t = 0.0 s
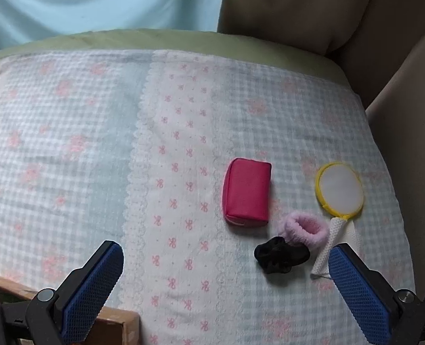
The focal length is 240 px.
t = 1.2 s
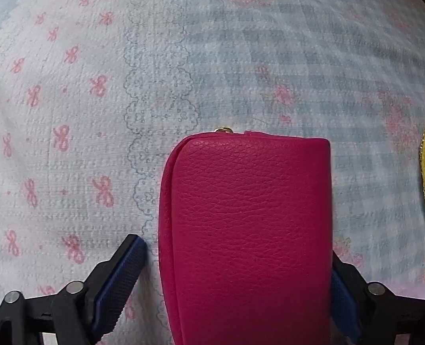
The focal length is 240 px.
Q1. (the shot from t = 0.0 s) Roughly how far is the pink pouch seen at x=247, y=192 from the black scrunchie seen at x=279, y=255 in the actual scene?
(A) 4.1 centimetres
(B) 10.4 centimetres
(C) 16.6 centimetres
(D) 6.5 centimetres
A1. (B)

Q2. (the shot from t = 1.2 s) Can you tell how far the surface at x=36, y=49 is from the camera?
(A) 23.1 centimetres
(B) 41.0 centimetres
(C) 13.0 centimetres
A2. (C)

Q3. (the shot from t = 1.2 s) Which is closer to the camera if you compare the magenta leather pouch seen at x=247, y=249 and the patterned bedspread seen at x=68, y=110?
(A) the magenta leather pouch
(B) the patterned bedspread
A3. (A)

